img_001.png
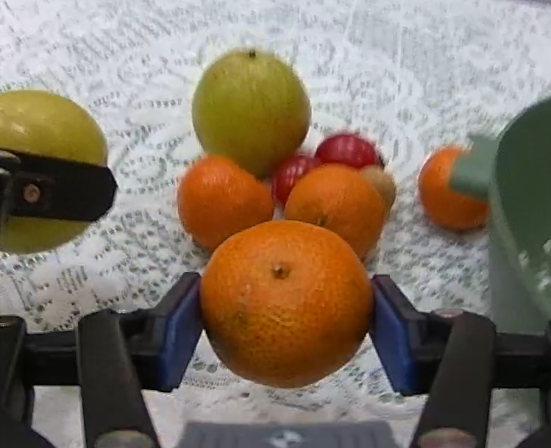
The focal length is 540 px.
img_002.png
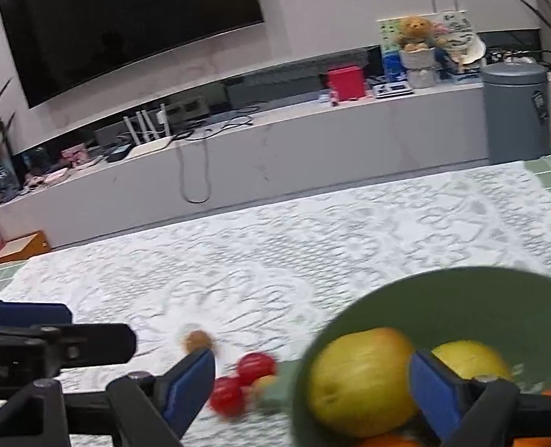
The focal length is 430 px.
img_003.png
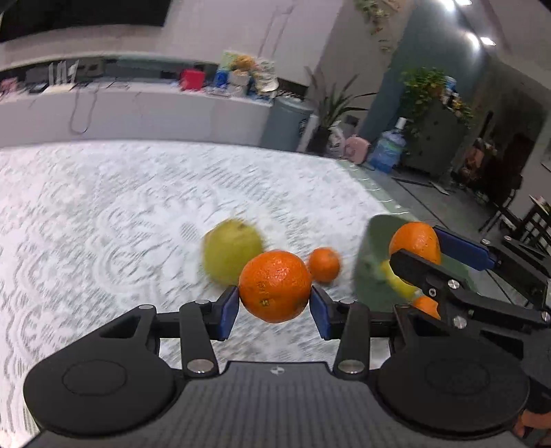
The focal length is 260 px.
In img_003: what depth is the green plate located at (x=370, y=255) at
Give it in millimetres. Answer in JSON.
{"result_mm": 245}
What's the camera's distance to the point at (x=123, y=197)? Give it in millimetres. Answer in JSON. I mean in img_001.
{"result_mm": 296}
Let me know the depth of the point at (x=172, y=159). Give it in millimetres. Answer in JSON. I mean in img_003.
{"result_mm": 434}
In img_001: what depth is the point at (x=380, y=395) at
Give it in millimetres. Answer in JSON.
{"result_mm": 210}
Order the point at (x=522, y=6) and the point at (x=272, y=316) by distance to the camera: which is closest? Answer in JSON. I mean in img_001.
{"result": "point at (x=272, y=316)"}
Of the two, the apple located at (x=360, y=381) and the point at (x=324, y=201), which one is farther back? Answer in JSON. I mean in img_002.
{"result": "point at (x=324, y=201)"}
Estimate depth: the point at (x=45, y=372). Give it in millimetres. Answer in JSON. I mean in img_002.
{"result_mm": 131}
